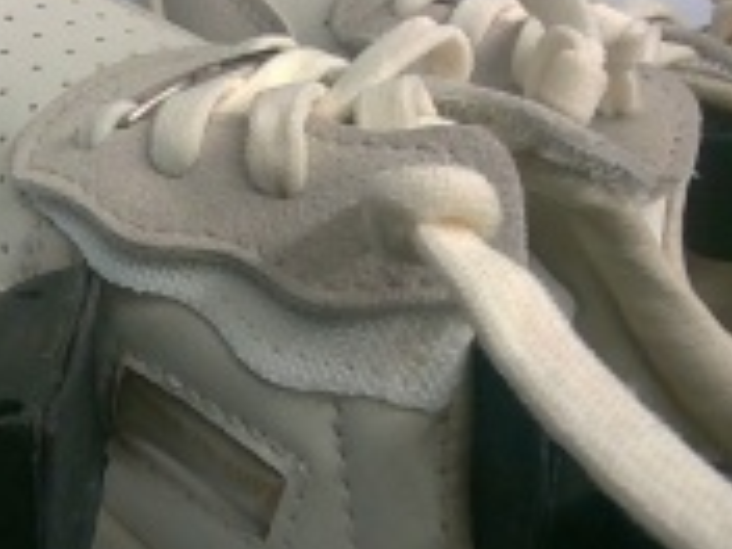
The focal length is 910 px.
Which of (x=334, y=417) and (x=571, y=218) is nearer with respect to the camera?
(x=334, y=417)

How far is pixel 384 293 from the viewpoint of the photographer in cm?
8.2

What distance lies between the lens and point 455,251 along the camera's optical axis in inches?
3.17

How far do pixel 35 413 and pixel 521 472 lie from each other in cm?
4.0

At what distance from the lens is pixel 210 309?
0.283ft

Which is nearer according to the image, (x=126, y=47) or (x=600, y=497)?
(x=600, y=497)

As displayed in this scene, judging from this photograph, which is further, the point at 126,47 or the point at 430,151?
the point at 126,47

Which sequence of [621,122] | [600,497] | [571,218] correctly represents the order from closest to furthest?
[600,497]
[571,218]
[621,122]

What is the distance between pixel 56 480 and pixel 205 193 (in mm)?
33

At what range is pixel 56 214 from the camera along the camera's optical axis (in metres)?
0.09

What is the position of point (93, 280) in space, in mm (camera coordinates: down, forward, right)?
(1, 92, -29)

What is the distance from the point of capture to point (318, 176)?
0.291ft

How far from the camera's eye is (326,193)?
3.45 inches

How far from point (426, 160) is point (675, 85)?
2.40 inches

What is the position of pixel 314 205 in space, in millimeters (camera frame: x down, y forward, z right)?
(-6, 87, -5)

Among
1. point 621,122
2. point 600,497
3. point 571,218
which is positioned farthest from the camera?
point 621,122

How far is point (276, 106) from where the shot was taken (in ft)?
0.30

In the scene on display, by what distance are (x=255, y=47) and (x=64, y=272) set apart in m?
0.04

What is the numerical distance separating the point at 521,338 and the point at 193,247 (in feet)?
0.10

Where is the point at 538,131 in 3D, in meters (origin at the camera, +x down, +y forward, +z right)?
(-0.016, 0.107, 0.018)

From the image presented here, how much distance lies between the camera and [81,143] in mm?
95

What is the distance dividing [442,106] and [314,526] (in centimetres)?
4.9

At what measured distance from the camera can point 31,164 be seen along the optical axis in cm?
9.4
